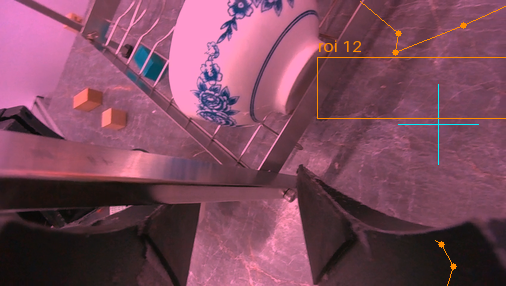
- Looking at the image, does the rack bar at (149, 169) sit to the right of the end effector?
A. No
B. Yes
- A. No
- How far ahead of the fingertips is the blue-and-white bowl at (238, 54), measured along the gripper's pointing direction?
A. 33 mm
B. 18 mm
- A. 33 mm
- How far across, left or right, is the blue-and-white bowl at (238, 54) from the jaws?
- Left 5 mm
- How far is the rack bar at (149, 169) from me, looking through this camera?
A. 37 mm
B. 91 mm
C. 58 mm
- B. 91 mm
